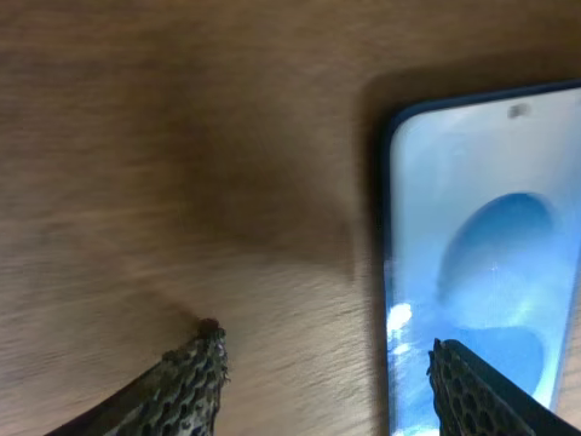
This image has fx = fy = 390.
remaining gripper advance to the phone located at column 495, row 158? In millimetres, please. 32 millimeters along the approach axis.
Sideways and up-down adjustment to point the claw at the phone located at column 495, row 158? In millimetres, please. That's 45 millimeters to the right and 40 millimeters up.
